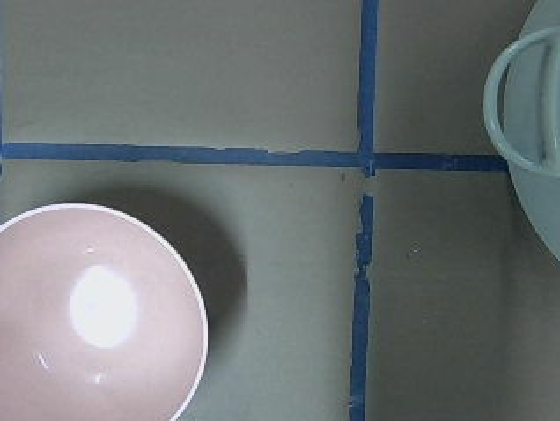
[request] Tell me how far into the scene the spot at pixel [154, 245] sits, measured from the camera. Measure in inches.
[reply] Estimated at 19.1 inches.
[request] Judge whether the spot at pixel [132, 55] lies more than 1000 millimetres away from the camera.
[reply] No
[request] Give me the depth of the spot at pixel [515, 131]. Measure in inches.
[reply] Around 17.0 inches.
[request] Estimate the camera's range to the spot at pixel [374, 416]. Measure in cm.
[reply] 53.1 centimetres.
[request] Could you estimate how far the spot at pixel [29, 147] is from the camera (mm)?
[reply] Estimated at 521 millimetres.
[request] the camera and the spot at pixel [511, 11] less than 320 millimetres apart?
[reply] No
